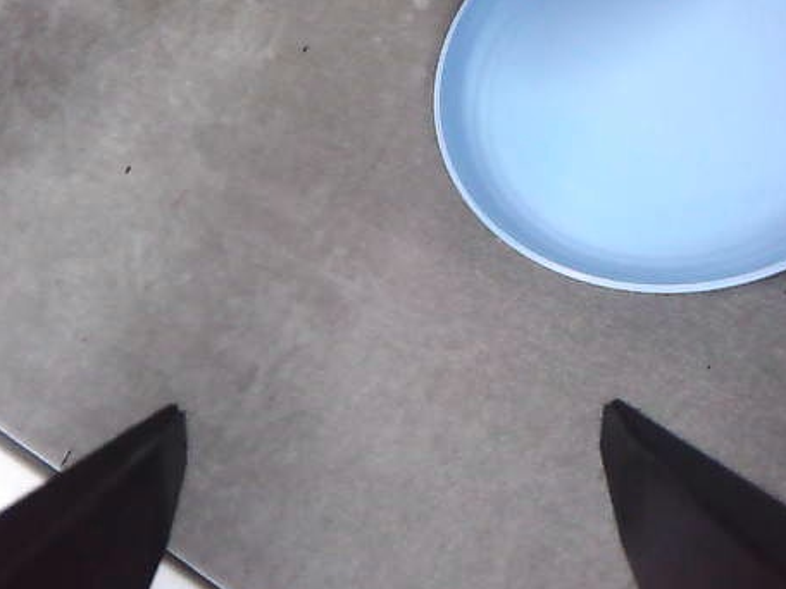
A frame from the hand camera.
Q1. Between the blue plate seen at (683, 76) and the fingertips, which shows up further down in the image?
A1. the fingertips

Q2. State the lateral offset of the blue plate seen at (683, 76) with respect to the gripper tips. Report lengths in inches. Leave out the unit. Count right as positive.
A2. 5.1

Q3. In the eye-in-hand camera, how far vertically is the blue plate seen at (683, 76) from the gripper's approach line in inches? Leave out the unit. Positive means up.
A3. 0.6

